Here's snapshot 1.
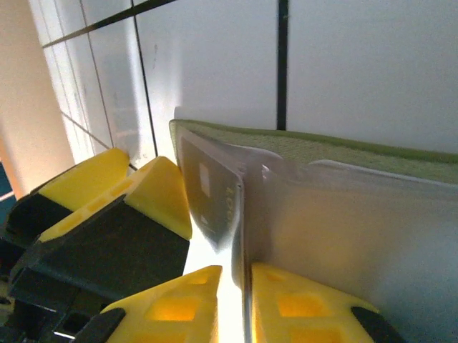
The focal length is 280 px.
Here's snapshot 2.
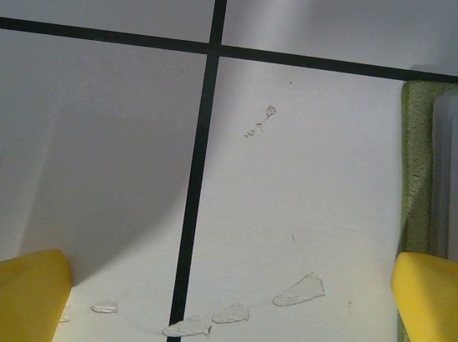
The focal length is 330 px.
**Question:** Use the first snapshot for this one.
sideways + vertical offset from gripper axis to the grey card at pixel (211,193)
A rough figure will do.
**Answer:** 9 mm left and 14 mm up, roughly.

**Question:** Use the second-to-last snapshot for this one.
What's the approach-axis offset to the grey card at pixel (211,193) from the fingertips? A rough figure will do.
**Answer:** About 32 mm, forward only.

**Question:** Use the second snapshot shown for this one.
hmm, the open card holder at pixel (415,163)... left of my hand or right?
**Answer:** Going by the photo, right.

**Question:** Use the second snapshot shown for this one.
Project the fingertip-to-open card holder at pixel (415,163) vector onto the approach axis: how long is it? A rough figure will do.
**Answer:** Close to 20 mm.

